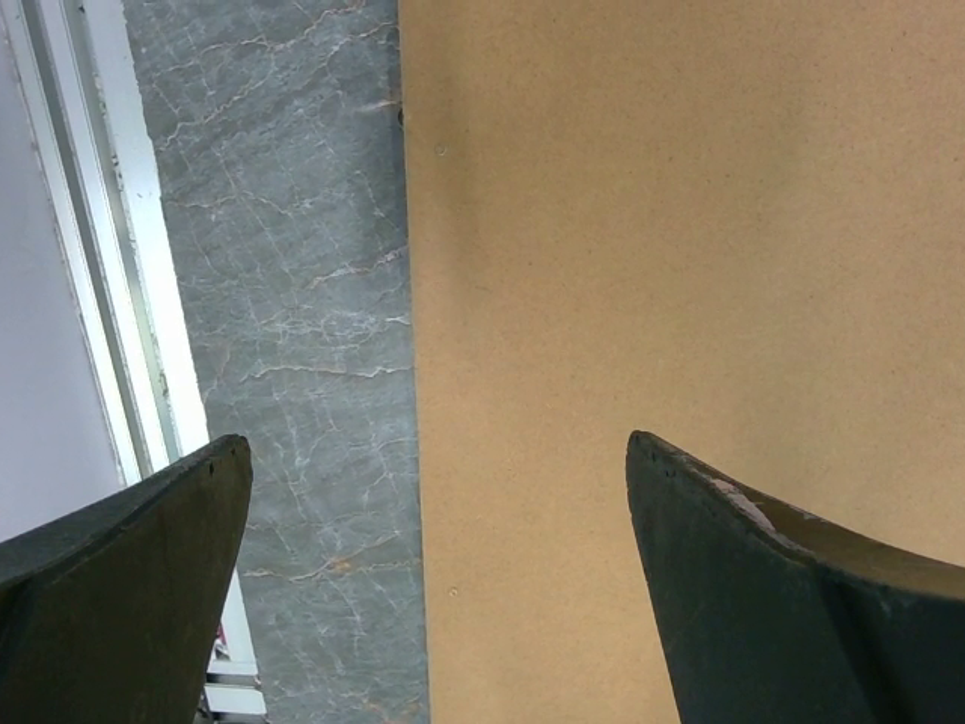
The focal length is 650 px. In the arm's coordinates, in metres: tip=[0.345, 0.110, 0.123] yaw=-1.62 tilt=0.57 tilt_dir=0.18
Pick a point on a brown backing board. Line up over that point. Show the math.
Brown backing board: at (741, 189)
Where the gripper would land: (478, 320)
Offset right in the image: about 0.091 m
Offset up in the image: about 0.050 m
Image right, in the arm's axes = (cos(yaw), sin(yaw)) = (cos(-1.62), sin(-1.62)) = (-0.049, -0.999)
Image up, in the arm's axes = (-sin(yaw), cos(yaw)) = (0.999, -0.049)
Move = offset right * image right + offset up * image up = 0.091 * (-0.049, -0.999) + 0.050 * (0.999, -0.049) = (0.045, -0.093) m
New position = tip + move = (0.345, 0.110) + (0.045, -0.093) = (0.390, 0.017) m
Distance to move = sqrt(0.045^2 + (-0.093)^2) = 0.103 m
Lined up to begin with (within 0.02 m)? 0.103 >= 0.02, so no
